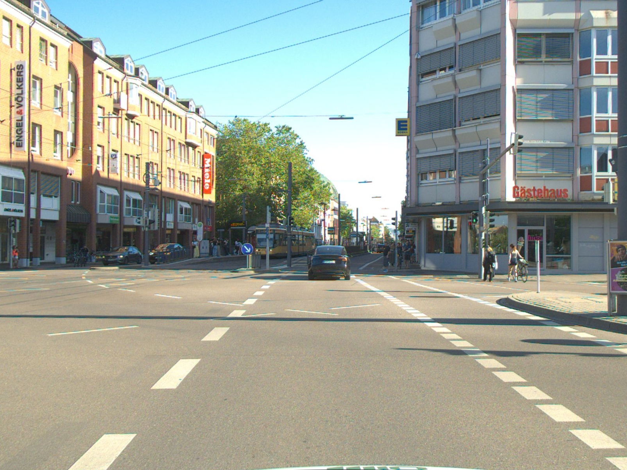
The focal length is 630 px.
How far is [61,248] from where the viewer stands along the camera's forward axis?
50222 mm

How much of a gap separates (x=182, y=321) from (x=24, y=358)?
403 cm

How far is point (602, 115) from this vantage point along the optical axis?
3831 cm

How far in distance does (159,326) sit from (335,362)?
15.8 feet

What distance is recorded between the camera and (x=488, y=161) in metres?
31.2

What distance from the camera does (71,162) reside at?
54609mm

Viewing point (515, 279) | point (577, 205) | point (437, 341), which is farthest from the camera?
point (577, 205)

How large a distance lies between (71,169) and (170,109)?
21040 millimetres

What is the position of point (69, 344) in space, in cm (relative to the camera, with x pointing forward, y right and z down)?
(951, -359, 153)

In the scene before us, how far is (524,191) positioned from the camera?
108 feet

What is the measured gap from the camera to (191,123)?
257ft

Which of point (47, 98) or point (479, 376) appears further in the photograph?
point (47, 98)

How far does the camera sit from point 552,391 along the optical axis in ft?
20.3

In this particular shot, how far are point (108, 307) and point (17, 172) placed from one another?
3346 cm

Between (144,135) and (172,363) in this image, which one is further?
(144,135)

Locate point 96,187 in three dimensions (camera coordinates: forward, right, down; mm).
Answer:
(55479, -18700, -3951)

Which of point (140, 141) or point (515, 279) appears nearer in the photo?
point (515, 279)

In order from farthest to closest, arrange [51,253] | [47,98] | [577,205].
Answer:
[51,253], [47,98], [577,205]

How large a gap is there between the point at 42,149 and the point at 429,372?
46.2 meters

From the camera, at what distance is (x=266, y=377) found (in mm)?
7104

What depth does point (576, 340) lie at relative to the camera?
922cm

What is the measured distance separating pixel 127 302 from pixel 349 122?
28556 millimetres

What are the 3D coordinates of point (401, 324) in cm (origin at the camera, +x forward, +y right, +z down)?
(1113, 155, 152)
